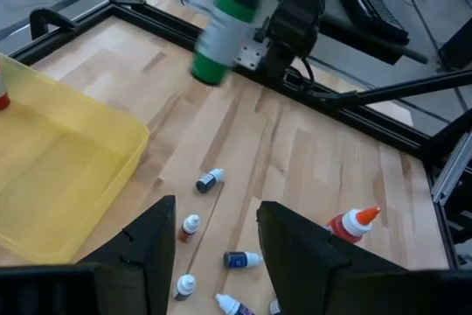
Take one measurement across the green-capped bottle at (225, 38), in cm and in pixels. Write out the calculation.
True span: about 3.3 cm
Endpoints: (204, 29), (240, 46)
Span in pixels = sqrt((240 - 204)^2 + (46 - 29)^2) = 40 px
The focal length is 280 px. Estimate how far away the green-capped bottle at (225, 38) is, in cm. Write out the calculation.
Depth = focal length * true span / span in pixels = 280 * 3.3 / 40 = 23.1 cm
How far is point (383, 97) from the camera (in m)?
0.522
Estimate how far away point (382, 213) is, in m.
0.457
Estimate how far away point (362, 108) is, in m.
0.595
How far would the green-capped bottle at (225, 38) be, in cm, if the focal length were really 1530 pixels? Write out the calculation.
Depth = focal length * true span / span in pixels = 1530 * 3.3 / 40 = 126.2 cm
